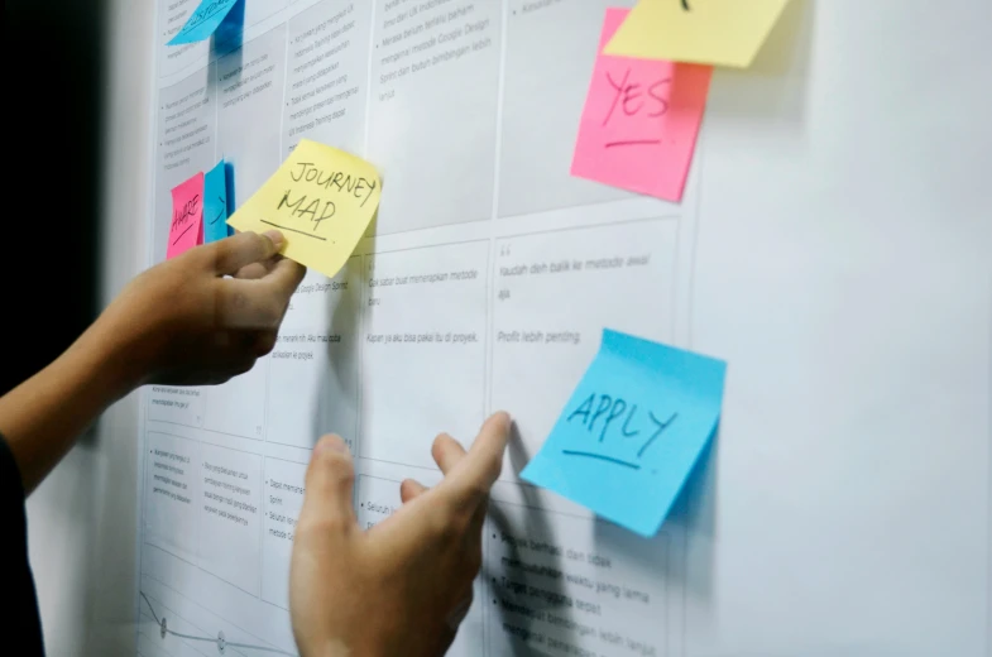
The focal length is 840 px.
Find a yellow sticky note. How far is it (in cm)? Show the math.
Location: (315, 205)
Edge pixels: (240, 230), (378, 180)
Apparent size = √((378 - 240)² + (230 - 180)²) = 147 px
Physical size ≈ 9.0 cm
Depth = focal length × physical size / apparent size = 840 × 9.0 / 147 = 51.4 cm
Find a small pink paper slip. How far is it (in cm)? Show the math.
Location: (640, 120)
Edge pixels: (627, 12), (637, 191)
Apparent size = √((637 - 627)² + (191 - 12)²) = 179 px
Physical size ≈ 7.9 cm
Depth = focal length × physical size / apparent size = 840 × 7.9 / 179 = 37.1 cm
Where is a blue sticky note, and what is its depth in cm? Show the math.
Location: (632, 431)
Edge pixels: (579, 502), (690, 353)
Apparent size = √((690 - 579)² + (502 - 353)²) = 186 px
Physical size ≈ 7.9 cm
Depth = focal length × physical size / apparent size = 840 × 7.9 / 186 = 35.7 cm
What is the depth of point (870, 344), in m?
0.308
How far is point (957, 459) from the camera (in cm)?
28.9
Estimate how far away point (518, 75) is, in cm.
41.6
